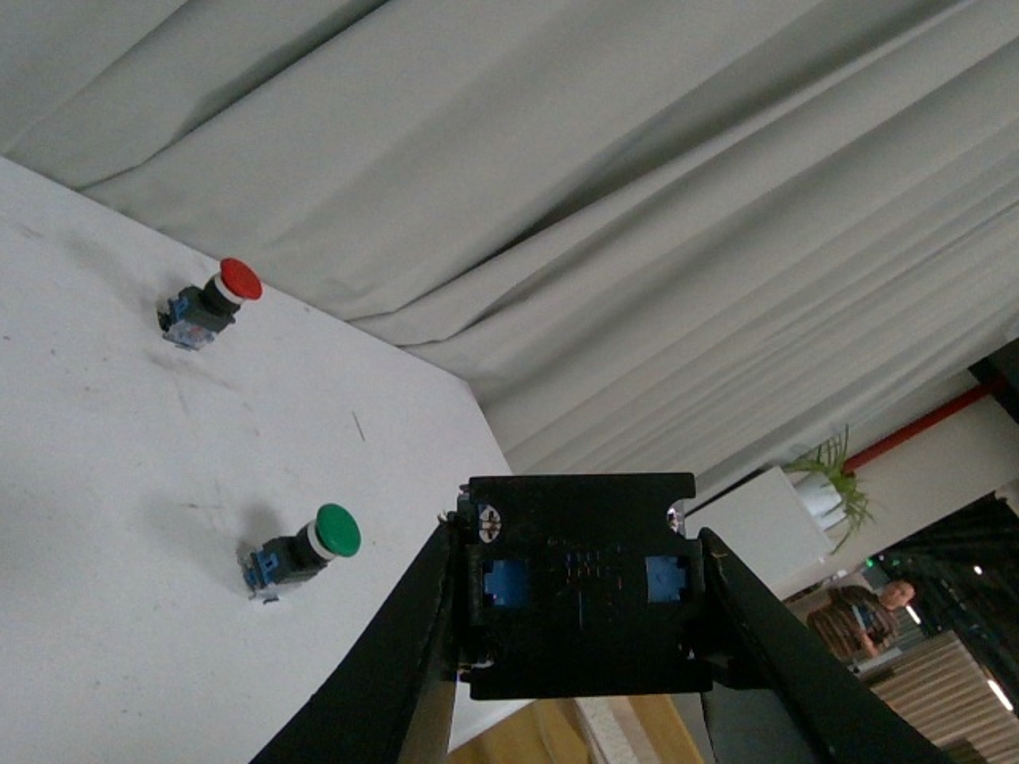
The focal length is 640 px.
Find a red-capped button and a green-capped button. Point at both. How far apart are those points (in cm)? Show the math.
Red-capped button: at (242, 282), depth ≈ 48.3 cm
Green-capped button: at (338, 532), depth ≈ 41.6 cm
Offset in the image plane ≈ 19.8 cm
Depth offset = 48.3 - 41.6 = 6.7 cm
Distance = √(offset in the image plane² + depth offset²) = √(19.8² + 6.7²) = 20.9 cm
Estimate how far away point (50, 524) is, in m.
0.329
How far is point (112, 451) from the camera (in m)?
0.387
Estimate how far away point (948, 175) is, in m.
0.932
